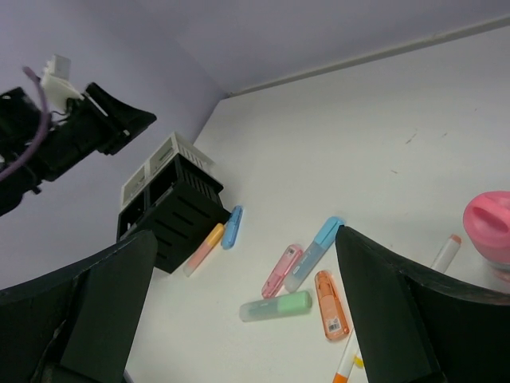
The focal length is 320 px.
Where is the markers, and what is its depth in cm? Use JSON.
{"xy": [277, 307], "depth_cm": 41.0}
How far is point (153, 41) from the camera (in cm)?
84.6
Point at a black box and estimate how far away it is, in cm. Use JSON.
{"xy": [179, 211], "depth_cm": 55.8}
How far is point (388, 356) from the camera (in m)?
0.091
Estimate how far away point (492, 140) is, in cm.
35.1
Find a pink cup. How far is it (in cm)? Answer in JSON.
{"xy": [489, 219], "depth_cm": 20.2}
